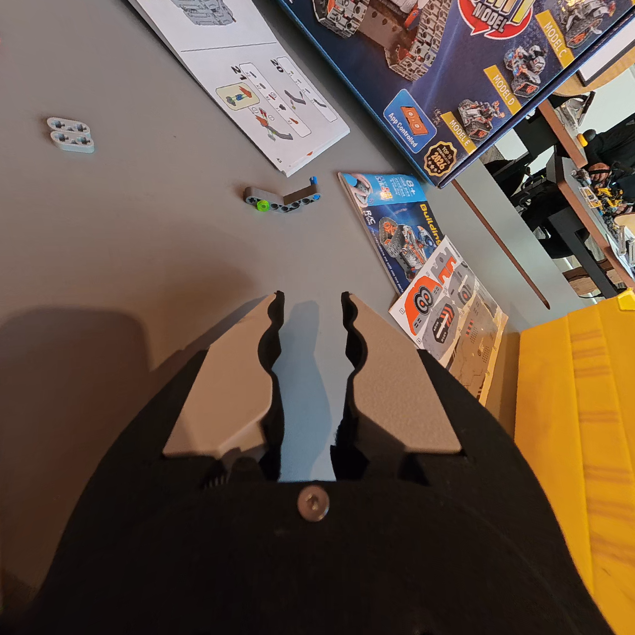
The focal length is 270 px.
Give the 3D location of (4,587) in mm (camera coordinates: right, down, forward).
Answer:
(-96, 83, 82)

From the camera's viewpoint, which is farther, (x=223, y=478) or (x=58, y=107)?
(x=58, y=107)

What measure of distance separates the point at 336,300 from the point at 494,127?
237 millimetres

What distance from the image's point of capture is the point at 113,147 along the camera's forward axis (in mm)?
141

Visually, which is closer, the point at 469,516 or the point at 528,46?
the point at 469,516

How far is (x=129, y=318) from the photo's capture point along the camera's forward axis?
121mm

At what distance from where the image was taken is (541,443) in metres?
0.233

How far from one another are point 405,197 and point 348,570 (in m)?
0.308

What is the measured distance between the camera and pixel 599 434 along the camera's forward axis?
205 mm

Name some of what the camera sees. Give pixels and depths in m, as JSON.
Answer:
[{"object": "grey table", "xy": [137, 223], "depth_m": 0.136}]

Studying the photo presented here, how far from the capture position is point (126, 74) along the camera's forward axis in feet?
0.521

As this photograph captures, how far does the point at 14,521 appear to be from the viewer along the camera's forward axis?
86 millimetres

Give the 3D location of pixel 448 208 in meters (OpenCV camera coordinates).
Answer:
(0.169, -0.141, 0.344)

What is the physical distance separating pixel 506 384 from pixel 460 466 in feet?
0.921

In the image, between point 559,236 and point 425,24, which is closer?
point 425,24

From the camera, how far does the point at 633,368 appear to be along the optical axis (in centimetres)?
21.6

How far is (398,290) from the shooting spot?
23.0 centimetres

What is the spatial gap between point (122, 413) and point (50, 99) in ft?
0.521
